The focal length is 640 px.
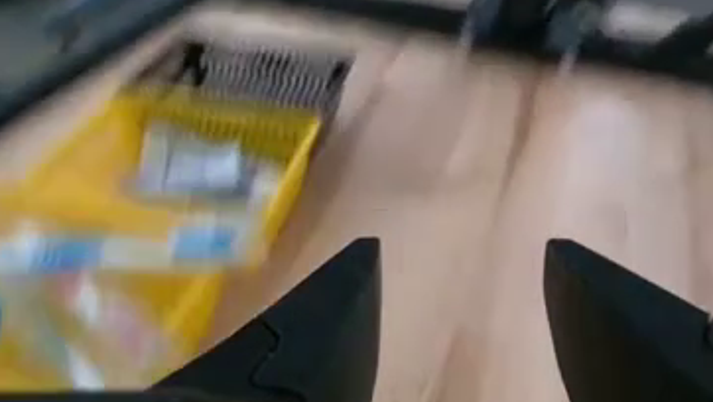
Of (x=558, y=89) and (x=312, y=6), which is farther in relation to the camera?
(x=312, y=6)

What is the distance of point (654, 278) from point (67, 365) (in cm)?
33.8

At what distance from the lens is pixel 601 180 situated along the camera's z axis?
485mm

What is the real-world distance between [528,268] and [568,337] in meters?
0.329

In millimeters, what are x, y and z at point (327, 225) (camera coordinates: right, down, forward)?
(-18, 16, 442)

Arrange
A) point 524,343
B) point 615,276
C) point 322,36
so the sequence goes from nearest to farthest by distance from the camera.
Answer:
point 615,276 → point 524,343 → point 322,36

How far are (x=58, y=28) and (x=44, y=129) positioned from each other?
2362 millimetres

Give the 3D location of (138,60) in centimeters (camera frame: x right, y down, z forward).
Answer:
(-20.8, -13.6, 62.3)

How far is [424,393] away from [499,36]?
1.421 feet

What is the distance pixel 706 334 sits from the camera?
0.068 metres

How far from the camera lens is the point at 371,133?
1.746 feet

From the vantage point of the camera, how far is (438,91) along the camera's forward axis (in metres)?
0.589

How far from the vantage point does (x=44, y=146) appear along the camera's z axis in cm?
50.8

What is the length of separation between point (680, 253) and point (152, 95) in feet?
1.262

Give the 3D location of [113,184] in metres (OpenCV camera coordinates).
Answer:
(-0.169, -0.012, 0.461)

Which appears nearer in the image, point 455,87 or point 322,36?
point 455,87

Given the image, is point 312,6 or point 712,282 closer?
point 712,282

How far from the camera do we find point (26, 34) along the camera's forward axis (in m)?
2.578

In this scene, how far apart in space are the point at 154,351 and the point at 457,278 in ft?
0.631

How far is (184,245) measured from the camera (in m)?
0.322

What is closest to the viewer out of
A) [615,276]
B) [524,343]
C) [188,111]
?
[615,276]

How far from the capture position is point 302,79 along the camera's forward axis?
53.7 cm

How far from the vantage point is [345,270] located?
0.093 metres
